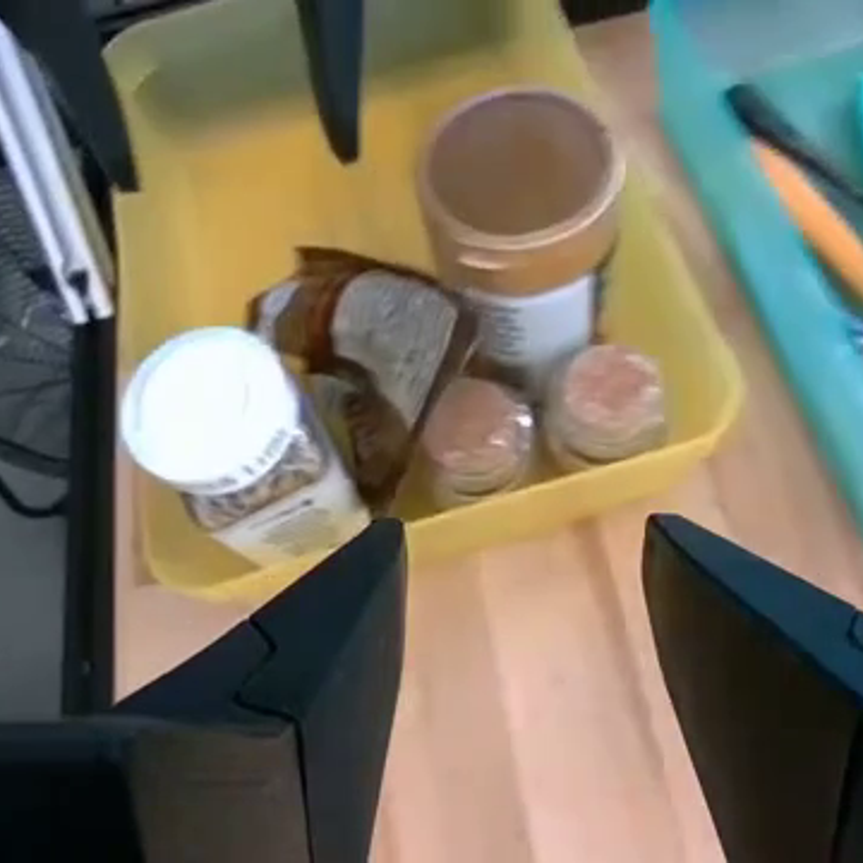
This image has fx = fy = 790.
Q: To bring the brown crinkled packet at x=372, y=348 horizontally closer to the white-capped jar at x=216, y=432, is moving it leftward in the image the wrong way? Return JSON.
A: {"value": "no"}
Q: An arrow in the image starts at the white-capped jar at x=216, y=432 and ends at the brown crinkled packet at x=372, y=348. Ignoring vertical movement, which way does it point, left or right? Return JSON.
A: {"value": "right"}
